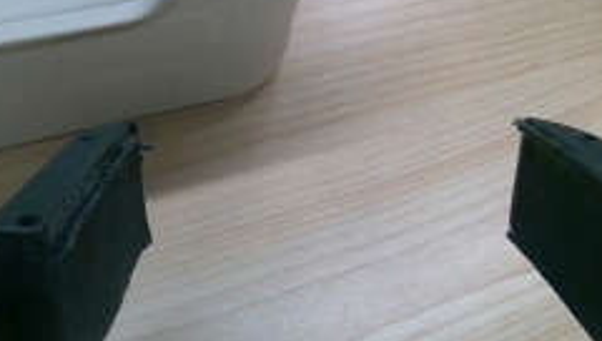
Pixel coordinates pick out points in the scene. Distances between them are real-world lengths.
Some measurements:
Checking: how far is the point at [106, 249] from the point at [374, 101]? About 0.131 meters
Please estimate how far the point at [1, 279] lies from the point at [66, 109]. About 0.098 meters
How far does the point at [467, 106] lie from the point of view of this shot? About 0.198 meters
